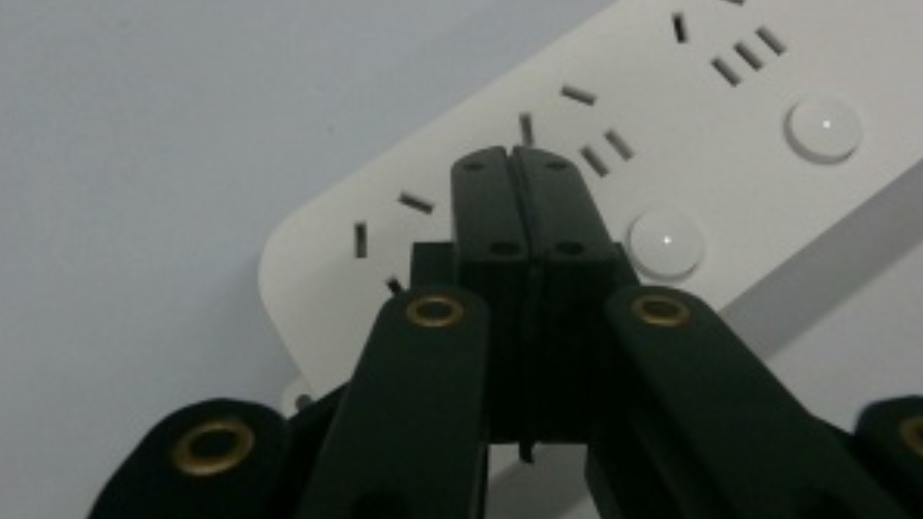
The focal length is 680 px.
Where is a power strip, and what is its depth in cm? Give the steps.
Pixel: (753, 91)
Opposite edges: (604, 14), (770, 269)
Size in pixels = √((770 - 604)² + (269 - 14)²) = 304 px
Physical size ≈ 6.6 cm
Distance = focal length · physical size / size in pixels = 680 · 6.6 / 304 = 14.8 cm
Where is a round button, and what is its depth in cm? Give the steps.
Pixel: (821, 125)
Opposite edges: (787, 130), (862, 130)
Size in pixels = 862 - 787 = 75 px
Physical size ≈ 1.5 cm
Distance = focal length · physical size / size in pixels = 680 · 1.5 / 75 = 13.6 cm
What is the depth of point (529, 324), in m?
0.08
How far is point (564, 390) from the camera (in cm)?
8.0
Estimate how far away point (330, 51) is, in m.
0.19
